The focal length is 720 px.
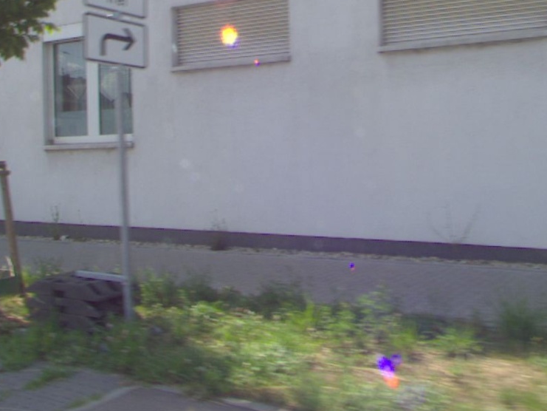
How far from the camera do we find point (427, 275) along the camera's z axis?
743 cm

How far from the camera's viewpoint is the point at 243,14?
969 cm

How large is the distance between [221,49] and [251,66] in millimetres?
707

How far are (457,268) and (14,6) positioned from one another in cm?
509

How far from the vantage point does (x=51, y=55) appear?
11.9m

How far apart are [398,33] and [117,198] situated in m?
4.99

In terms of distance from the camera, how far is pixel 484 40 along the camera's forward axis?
7710 millimetres

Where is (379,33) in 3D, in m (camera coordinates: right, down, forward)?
(1.27, -1.96, 8.46)

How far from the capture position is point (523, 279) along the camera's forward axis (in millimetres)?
7085

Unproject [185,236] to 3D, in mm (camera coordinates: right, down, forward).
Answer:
(-1237, 408, 10334)

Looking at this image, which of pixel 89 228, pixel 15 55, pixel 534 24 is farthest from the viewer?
pixel 89 228

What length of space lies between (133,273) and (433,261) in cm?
329

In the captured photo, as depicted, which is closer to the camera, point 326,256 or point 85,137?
point 326,256

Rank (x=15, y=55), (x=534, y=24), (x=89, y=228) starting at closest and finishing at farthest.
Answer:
(x=15, y=55) → (x=534, y=24) → (x=89, y=228)

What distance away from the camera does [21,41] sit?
702 centimetres

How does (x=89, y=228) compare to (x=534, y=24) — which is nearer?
(x=534, y=24)

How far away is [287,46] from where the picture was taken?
930 cm

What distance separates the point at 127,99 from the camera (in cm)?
1139

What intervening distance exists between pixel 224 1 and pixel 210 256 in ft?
10.9

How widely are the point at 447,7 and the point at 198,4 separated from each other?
11.8 ft

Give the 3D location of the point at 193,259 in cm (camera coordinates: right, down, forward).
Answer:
(-100, 64, 913)

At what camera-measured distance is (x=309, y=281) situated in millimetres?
7356
